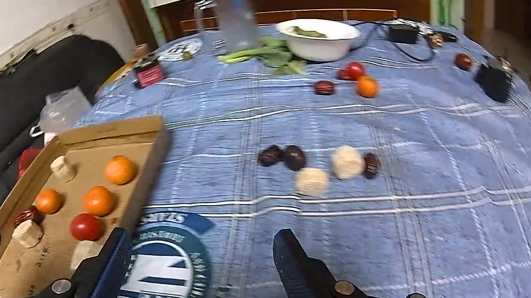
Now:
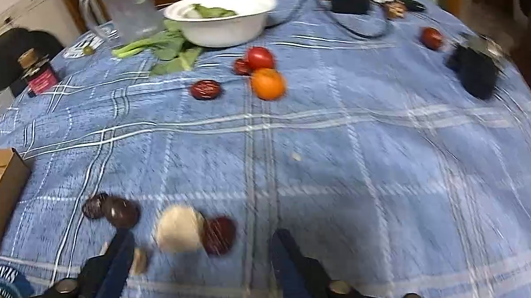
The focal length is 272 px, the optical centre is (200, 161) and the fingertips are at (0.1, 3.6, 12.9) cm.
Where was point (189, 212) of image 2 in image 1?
[353, 151]
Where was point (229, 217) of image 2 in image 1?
[375, 156]
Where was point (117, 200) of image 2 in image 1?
[295, 148]
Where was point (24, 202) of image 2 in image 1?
[176, 161]
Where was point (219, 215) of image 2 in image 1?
[370, 153]
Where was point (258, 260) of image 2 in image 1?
[394, 180]
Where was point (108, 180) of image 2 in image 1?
[267, 142]
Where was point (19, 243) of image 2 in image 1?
[181, 191]
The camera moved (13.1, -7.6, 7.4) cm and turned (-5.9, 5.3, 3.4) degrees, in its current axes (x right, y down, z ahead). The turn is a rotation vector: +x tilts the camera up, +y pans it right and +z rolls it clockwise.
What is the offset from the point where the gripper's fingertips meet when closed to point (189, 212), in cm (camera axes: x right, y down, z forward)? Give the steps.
Match in image 1: (353, 151)
Lens distortion: too large to triangulate
Estimated depth ≈ 16.8 cm
Right of the camera = (x - centre x) · depth / focal length = (189 - 200) · 16.8 / 272 = -0.7 cm
Down from the camera = (y - centre y) · depth / focal length = (212 - 161) · 16.8 / 272 = 3.2 cm
From the fingertips = (right, down, depth) - fingertips = (-0.7, 3.2, 16.8) - (0.1, 3.6, 12.9) = (-0.8, -0.4, 3.9) cm
Between the fingers? no
